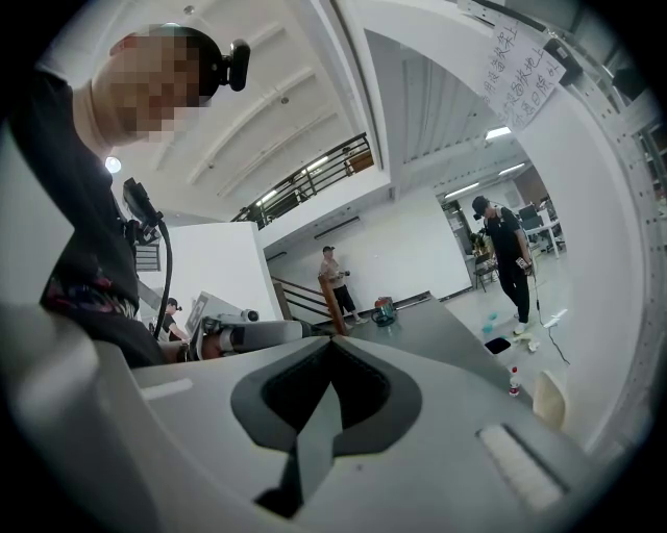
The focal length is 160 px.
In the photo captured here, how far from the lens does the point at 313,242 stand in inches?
158.67

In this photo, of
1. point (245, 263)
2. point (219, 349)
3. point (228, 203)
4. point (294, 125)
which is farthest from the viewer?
point (228, 203)

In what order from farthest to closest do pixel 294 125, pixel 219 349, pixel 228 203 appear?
pixel 228 203 > pixel 294 125 > pixel 219 349

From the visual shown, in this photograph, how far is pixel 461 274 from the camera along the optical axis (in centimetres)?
300.5

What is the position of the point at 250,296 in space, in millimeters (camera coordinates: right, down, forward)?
(-888, 373, 1559)

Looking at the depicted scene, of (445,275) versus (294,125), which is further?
(294,125)

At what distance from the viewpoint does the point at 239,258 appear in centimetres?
162.4

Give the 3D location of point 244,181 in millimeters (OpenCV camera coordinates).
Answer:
(-3455, -3109, 5267)

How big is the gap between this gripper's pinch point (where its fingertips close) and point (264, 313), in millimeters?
1651

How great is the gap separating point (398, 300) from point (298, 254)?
2773 millimetres

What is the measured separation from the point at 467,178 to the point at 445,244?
2445 mm

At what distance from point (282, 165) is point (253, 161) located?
102.9 cm

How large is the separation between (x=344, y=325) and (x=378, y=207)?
2774 mm

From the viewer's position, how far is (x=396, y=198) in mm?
3327

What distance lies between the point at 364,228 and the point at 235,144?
4.710m

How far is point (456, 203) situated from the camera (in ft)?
15.132

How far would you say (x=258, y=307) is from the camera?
5.016 feet

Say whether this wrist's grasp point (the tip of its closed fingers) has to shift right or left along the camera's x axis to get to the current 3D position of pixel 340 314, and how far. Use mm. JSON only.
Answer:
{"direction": "right", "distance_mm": 138}

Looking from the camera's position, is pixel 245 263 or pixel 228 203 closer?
pixel 245 263

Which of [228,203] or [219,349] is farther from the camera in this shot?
[228,203]

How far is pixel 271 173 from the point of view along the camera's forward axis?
5.121 m

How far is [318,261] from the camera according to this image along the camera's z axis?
156.79 inches

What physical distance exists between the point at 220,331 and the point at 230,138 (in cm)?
577.4

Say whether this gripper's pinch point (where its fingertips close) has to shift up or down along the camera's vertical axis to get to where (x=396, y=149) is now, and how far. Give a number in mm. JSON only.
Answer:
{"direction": "up", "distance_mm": 1497}

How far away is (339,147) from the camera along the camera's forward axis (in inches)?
111.89

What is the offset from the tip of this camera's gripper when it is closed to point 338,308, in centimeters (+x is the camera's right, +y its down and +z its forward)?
(9.8, 84.6, 281.6)

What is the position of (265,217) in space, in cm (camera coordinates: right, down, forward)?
(-164.7, -107.8, 356.3)
